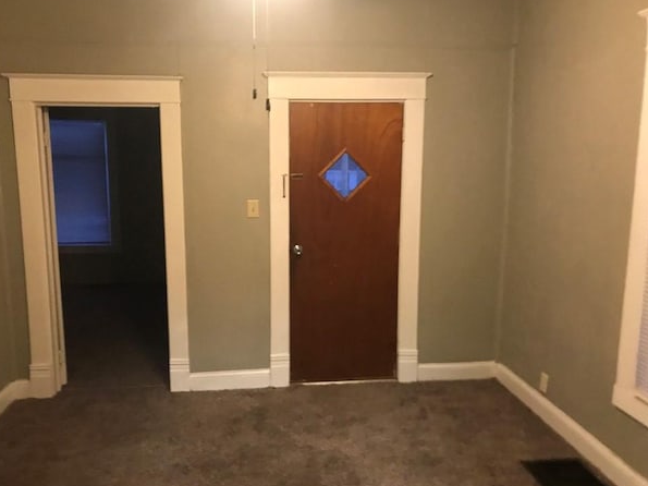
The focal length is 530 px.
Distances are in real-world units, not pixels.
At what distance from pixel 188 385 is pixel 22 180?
167cm

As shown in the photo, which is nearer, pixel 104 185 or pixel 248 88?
pixel 248 88

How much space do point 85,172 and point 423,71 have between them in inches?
185

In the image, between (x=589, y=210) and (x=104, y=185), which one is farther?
(x=104, y=185)

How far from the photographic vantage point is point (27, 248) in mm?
3335

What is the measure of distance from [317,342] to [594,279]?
1.77 meters

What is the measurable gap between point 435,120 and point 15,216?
108 inches

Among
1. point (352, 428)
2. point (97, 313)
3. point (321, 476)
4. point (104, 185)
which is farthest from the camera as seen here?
point (104, 185)

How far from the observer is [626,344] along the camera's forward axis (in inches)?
99.1

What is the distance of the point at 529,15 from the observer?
332 centimetres

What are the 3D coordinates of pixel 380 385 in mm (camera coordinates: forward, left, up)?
(3671, -390, -978)

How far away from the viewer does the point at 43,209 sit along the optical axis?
10.9ft

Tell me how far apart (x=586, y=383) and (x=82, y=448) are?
2720 millimetres

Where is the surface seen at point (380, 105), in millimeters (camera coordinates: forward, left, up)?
(3456, -368, 895)

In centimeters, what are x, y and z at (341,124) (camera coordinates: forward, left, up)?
(344, -11, 76)

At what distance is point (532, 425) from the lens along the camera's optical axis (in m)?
3.14

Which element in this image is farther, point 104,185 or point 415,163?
point 104,185

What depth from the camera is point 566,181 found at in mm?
2979

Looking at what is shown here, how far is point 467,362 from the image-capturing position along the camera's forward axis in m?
3.80

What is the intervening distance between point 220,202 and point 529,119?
2026 mm

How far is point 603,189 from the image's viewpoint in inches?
105

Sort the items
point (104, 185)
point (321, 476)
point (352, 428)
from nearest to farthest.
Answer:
point (321, 476) < point (352, 428) < point (104, 185)

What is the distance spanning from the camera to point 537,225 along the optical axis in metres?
3.29
